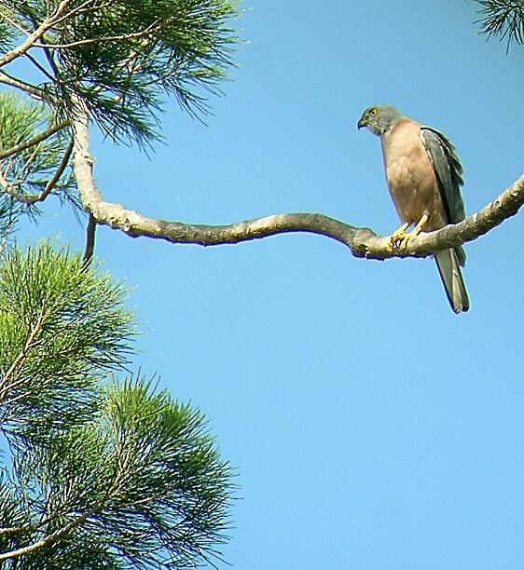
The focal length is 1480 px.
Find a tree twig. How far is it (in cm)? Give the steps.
Pixel: (89, 242)
Edge pixels: (86, 270), (91, 213)
Span in the image = sqrt((91 - 86)**2 + (270 - 213)**2) = 57 px
Actual span ~ 8.2 cm
Depth = focal length * actual span / span in the image = 1480 * 8.2 / 57 = 212.9 cm
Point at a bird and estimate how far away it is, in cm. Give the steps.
Pixel: (422, 186)
Edge pixels: (389, 104), (467, 309)
Span in the image = sqrt((467 - 389)**2 + (309 - 104)**2) = 219 px
Actual span ~ 32.6 cm
Depth = focal length * actual span / span in the image = 1480 * 32.6 / 219 = 220.3 cm
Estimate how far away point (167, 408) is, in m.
1.969
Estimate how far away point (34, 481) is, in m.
1.982
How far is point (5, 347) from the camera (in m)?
1.839
